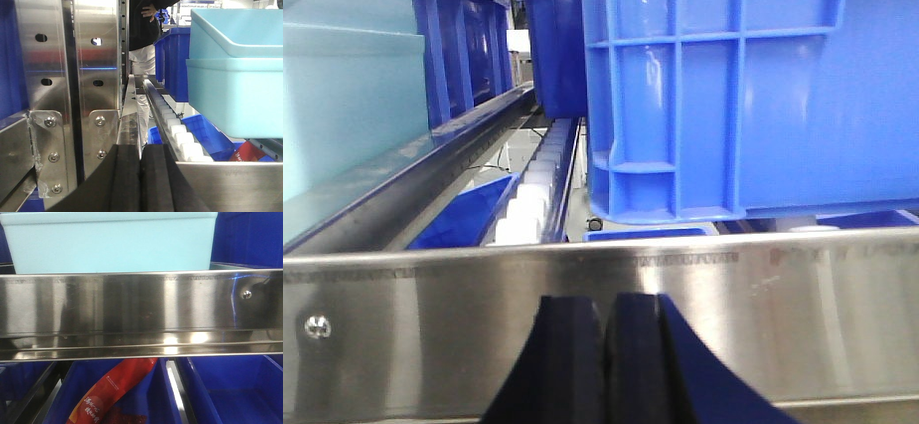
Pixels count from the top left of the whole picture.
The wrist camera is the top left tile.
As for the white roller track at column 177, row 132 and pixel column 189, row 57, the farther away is pixel column 189, row 57.
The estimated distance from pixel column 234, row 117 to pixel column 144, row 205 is 9.5 inches.
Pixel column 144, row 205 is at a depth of 2.8 inches.
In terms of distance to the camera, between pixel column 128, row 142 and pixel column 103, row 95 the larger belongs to pixel column 103, row 95.
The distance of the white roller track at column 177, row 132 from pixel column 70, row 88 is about 6.1 inches.
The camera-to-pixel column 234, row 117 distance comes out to 11.0 inches.
